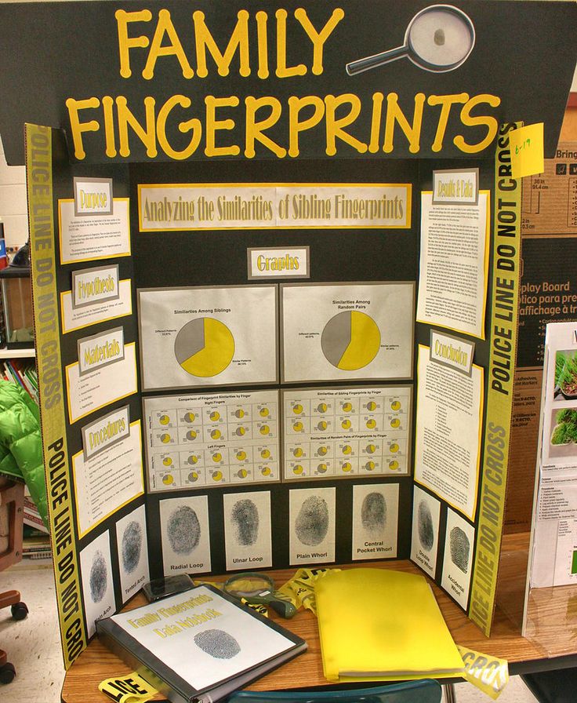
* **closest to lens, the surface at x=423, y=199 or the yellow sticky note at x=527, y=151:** The yellow sticky note at x=527, y=151
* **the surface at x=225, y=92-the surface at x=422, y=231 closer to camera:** The surface at x=225, y=92
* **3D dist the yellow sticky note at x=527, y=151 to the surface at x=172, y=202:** 1.9 ft
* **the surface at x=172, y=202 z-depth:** 5.6 ft
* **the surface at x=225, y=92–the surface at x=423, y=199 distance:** 1.4 ft
